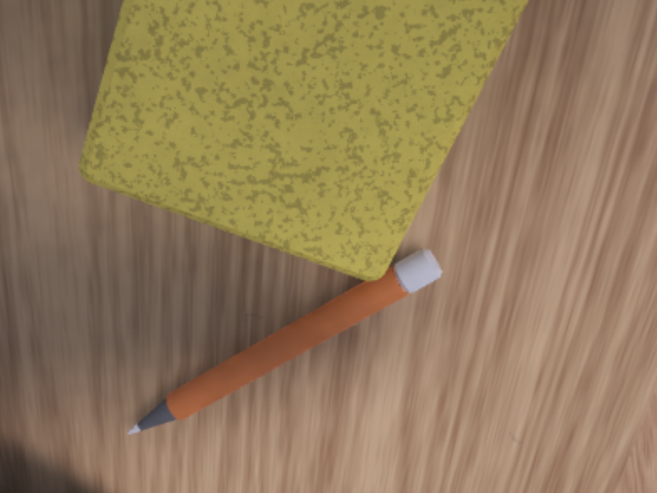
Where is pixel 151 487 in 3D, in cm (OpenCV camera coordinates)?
(-5.5, 7.5, 22.7)

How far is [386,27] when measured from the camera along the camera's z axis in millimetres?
127

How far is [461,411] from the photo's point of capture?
217 mm

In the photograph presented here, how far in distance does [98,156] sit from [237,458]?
4.71 inches

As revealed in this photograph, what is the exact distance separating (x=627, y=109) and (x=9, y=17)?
0.141 m

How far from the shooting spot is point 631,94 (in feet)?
0.574

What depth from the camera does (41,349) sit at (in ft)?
0.664

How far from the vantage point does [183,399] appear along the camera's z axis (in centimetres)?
20.2

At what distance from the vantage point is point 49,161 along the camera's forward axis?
0.177 metres

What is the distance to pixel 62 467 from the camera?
222 millimetres

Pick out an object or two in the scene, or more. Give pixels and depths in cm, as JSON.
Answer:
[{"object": "sponge", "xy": [300, 86], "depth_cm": 13.1}, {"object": "pen", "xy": [295, 339], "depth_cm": 19.4}]

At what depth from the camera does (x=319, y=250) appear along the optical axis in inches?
5.73

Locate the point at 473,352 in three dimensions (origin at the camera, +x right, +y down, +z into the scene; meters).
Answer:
(0.040, 0.029, 0.207)
